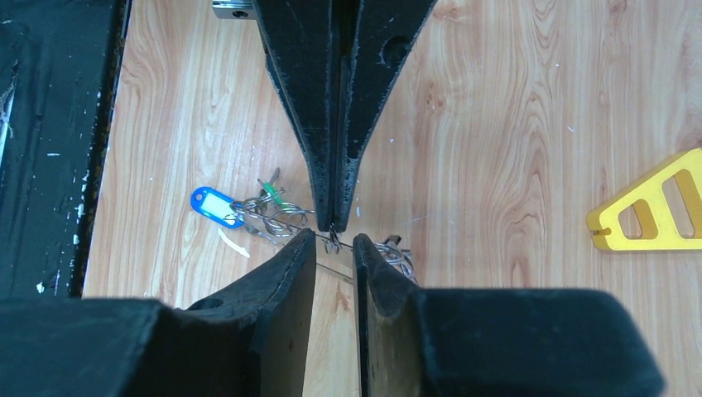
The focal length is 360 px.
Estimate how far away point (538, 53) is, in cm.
34.3
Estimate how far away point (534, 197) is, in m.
0.324
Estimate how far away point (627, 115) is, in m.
0.345
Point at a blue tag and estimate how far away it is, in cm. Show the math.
Location: (210, 203)
Endpoints: (211, 219), (224, 195)
Apparent size = sqrt((224 - 211)^2 + (219 - 195)^2) = 27 px
True size ≈ 2.2 cm
Depth = focal length * true size / apparent size = 360 * 2.2 / 27 = 29.3 cm
